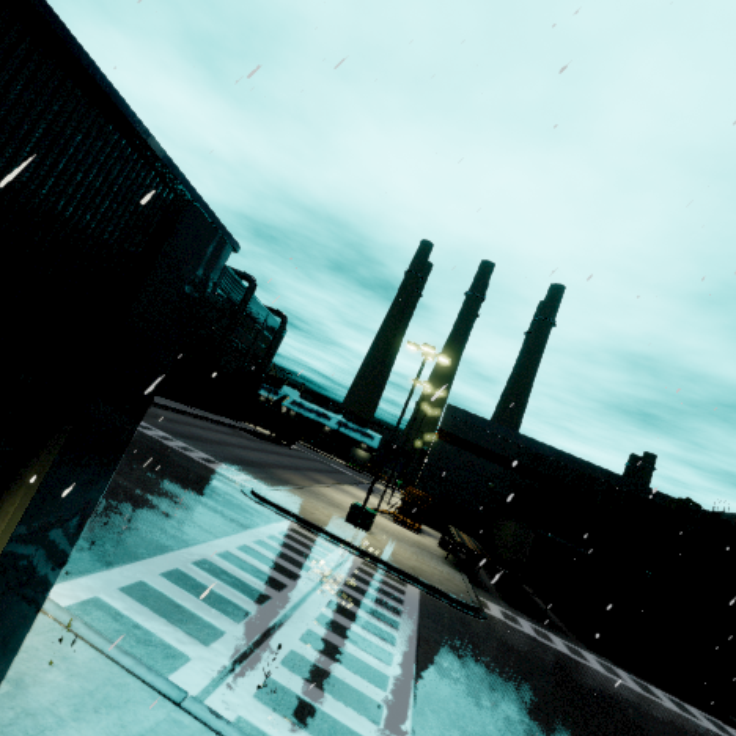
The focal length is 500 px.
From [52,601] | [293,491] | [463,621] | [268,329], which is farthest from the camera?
[268,329]

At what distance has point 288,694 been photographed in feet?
27.2

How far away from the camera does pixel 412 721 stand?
31.3 ft

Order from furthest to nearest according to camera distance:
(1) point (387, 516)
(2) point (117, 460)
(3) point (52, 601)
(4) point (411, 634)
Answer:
(1) point (387, 516) > (4) point (411, 634) > (3) point (52, 601) > (2) point (117, 460)

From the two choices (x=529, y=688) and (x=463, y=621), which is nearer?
(x=529, y=688)

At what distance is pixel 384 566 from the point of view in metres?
21.2

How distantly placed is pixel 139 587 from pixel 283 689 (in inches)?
122

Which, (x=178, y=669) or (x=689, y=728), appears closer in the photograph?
(x=178, y=669)

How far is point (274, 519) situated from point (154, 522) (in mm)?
7734

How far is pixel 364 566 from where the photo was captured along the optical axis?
19.7 metres

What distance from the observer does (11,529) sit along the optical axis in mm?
3820

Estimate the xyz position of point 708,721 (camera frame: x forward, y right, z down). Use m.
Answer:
(22.50, 13.45, 13.97)

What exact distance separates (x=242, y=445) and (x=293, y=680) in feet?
117

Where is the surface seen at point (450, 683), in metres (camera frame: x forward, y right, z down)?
(12.27, 1.79, 7.07)

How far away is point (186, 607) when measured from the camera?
9.35 m

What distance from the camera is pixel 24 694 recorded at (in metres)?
5.16

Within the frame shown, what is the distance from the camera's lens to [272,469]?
3653cm

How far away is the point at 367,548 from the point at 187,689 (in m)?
15.6

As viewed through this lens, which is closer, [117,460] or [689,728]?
[117,460]

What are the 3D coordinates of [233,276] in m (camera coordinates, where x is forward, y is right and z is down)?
(53.84, -14.99, -10.16)

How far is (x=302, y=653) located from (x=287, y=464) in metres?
35.7

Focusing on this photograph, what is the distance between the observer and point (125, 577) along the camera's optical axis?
9268 millimetres

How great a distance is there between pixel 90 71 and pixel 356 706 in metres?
9.77
